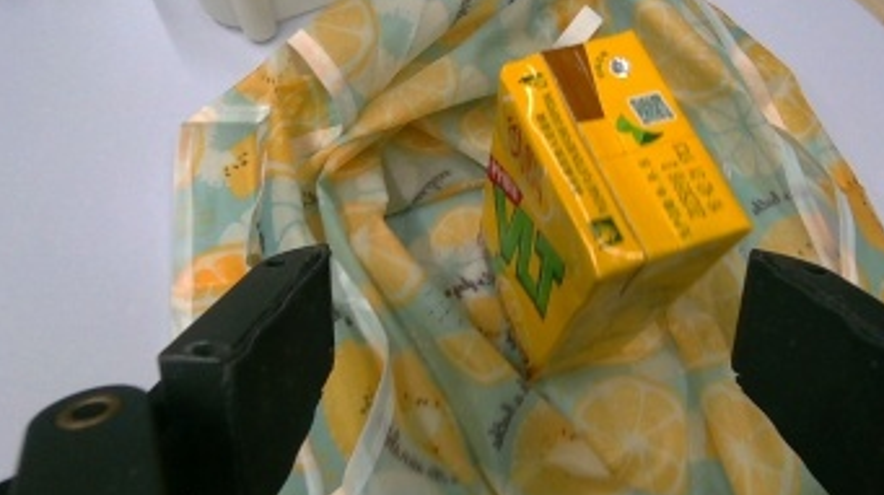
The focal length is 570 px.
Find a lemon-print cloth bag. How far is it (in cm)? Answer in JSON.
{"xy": [618, 449], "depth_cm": 20.2}
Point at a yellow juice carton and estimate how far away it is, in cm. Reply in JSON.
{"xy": [615, 216], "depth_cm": 12.7}
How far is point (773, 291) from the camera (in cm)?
8.7
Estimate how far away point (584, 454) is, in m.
0.186
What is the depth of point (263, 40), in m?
0.274
